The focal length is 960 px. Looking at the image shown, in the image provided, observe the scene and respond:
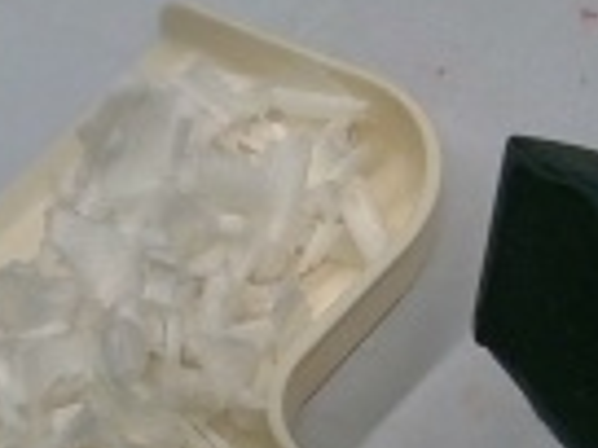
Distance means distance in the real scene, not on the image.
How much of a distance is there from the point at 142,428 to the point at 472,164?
0.09 m

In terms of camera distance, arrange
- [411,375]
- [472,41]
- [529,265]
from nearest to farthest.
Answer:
[529,265], [411,375], [472,41]

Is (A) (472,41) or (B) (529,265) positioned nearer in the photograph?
(B) (529,265)

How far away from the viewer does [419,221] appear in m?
0.19

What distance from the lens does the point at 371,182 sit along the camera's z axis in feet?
0.69

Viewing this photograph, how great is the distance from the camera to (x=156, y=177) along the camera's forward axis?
0.19 metres

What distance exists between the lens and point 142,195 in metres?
0.19

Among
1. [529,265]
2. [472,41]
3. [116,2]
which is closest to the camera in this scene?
[529,265]

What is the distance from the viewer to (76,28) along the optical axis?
0.27 meters

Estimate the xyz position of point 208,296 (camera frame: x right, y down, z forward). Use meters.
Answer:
(-0.018, 0.014, 0.190)

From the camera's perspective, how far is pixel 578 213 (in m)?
0.10

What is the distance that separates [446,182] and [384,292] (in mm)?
34

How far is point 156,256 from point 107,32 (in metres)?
0.11

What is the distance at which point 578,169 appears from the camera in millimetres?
104

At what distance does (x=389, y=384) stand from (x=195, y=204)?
0.165ft

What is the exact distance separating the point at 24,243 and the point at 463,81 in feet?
0.35

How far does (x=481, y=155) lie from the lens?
0.700 ft

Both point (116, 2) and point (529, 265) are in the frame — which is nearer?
point (529, 265)

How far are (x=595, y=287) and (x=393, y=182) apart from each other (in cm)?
11.2

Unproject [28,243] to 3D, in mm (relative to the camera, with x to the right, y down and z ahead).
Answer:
(-65, 5, 221)

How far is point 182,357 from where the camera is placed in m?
0.19

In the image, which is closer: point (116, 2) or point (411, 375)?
point (411, 375)

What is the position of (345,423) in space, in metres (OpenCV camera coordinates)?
(0.008, 0.037, 0.181)
